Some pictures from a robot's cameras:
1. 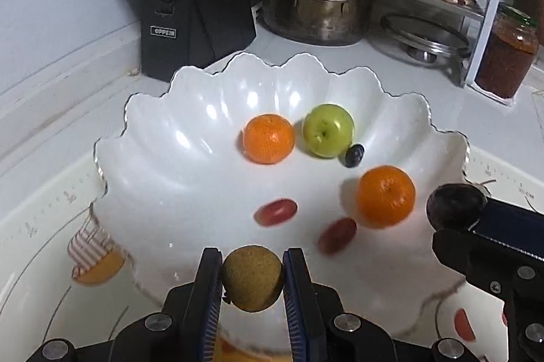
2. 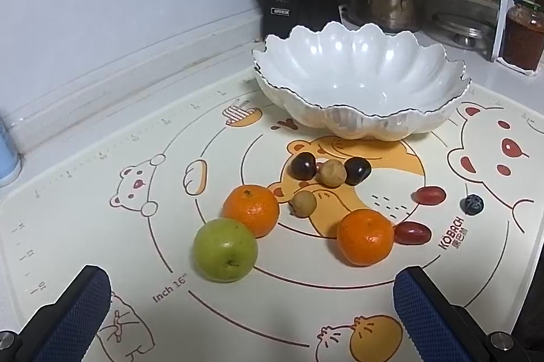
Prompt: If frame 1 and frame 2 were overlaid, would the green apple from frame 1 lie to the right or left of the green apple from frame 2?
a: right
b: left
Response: a

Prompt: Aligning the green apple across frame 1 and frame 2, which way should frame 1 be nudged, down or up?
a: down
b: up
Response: a

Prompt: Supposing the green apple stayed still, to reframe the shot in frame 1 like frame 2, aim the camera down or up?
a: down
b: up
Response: b

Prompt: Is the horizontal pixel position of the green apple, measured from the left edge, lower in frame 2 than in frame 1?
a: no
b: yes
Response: b

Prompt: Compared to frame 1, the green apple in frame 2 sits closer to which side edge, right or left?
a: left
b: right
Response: a

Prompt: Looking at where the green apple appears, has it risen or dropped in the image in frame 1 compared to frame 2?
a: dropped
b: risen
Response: b

